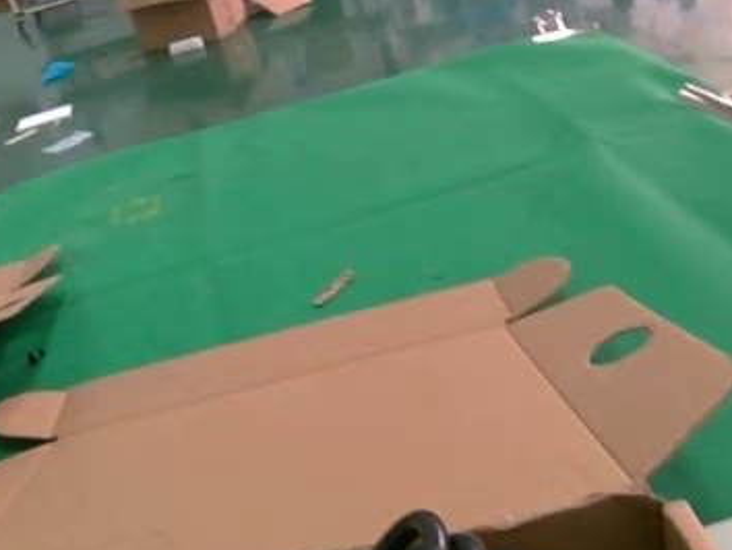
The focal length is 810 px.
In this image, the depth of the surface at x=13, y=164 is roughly 3.286 meters.
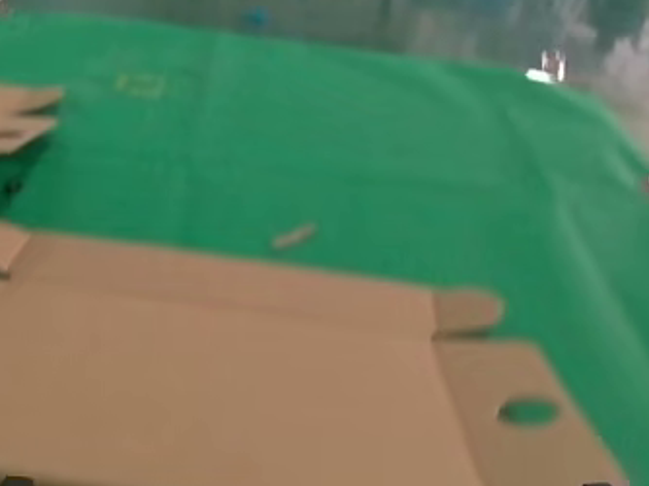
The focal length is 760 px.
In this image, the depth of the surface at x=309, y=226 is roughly 0.499 meters.
